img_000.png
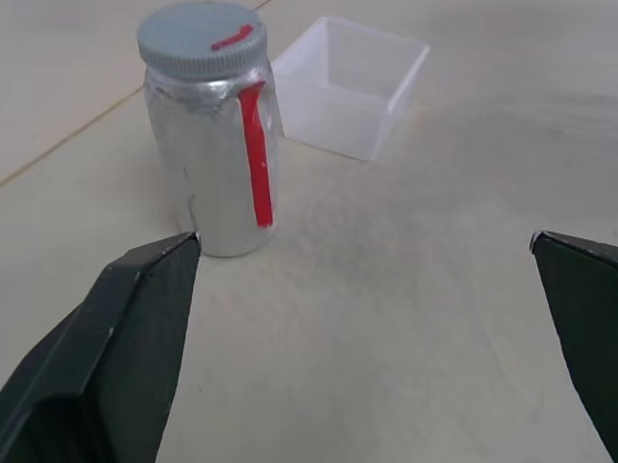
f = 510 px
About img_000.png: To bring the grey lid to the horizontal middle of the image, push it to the right.
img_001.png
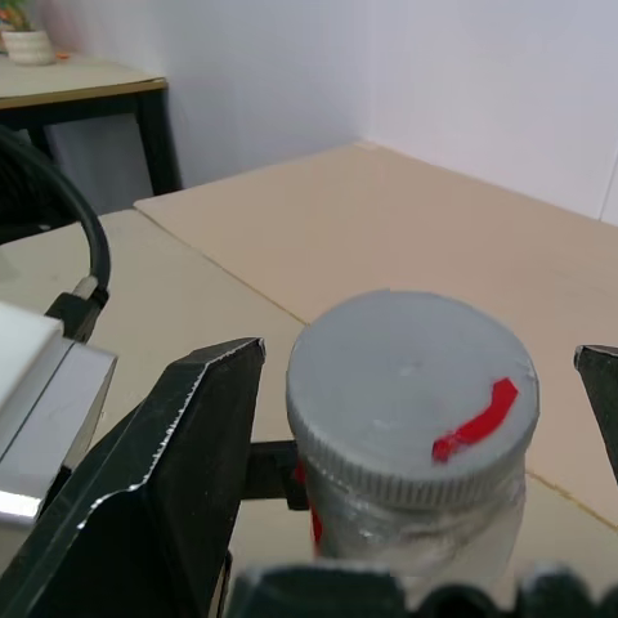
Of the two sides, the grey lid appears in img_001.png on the right.
